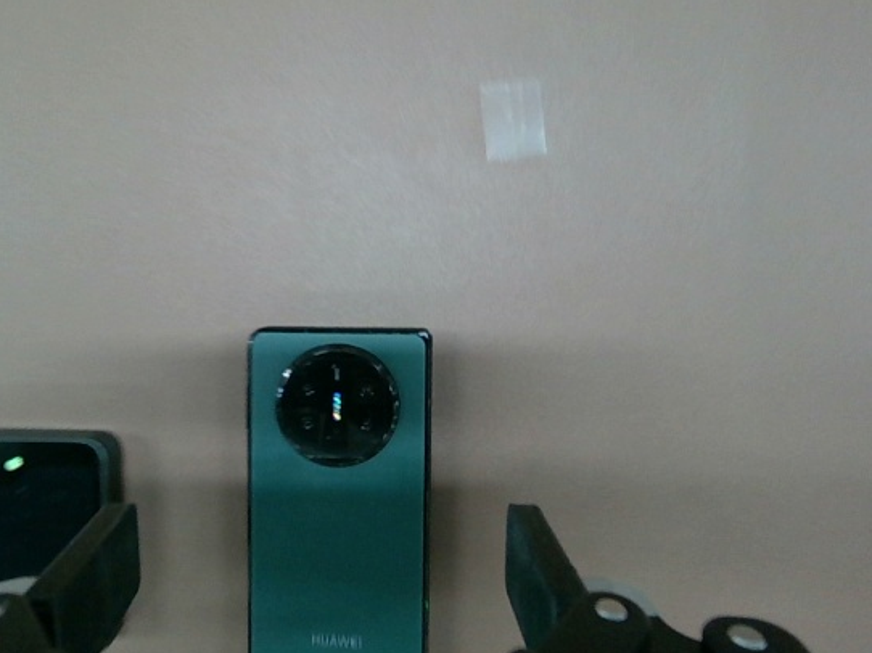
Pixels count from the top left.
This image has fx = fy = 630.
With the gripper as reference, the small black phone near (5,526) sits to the left.
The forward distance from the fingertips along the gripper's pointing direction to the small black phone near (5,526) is 6.9 centimetres.
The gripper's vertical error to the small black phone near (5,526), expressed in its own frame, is 3.7 centimetres down.
